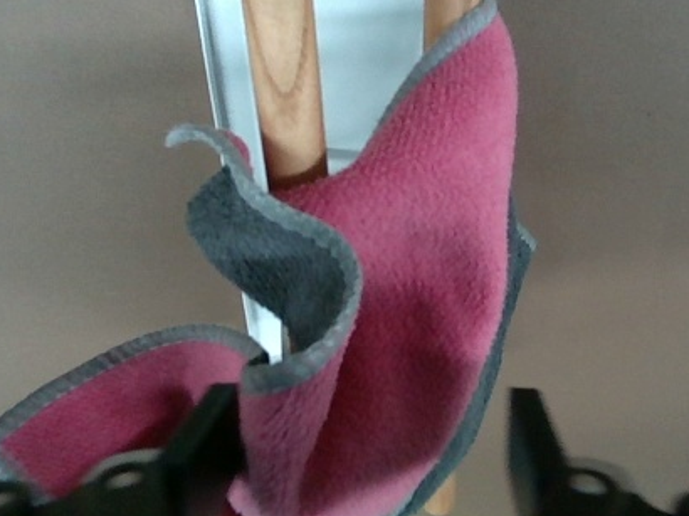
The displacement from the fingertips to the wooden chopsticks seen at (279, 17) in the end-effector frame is 2 cm left, 10 cm up and 2 cm back.
